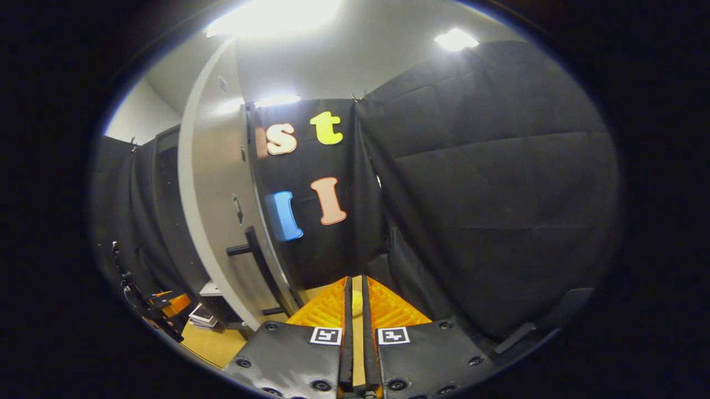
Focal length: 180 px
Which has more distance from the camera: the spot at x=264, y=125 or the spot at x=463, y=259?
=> That's the spot at x=264, y=125.
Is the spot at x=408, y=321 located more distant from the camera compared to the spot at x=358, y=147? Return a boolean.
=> false
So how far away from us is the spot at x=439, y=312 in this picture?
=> I'd say 795 mm.
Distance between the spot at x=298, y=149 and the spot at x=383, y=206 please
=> Roughly 647 mm.
